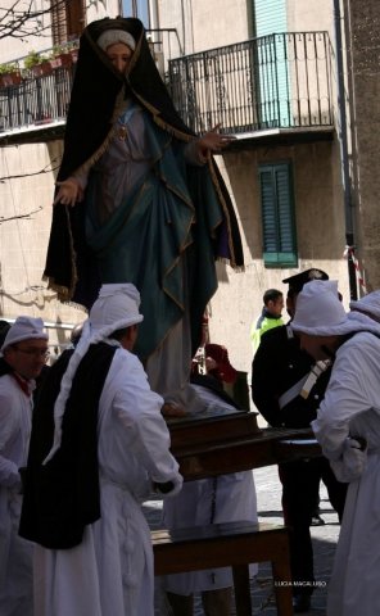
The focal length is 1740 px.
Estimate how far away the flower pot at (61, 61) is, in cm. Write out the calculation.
Edges: (49, 61), (73, 59)
Real span ≈ 34.8 cm
Span in the image = sqrt((73 - 49)^2 + (61 - 59)^2) = 24 px
Depth = focal length * real span / span in the image = 1740 * 34.8 / 24 = 2523.0 cm
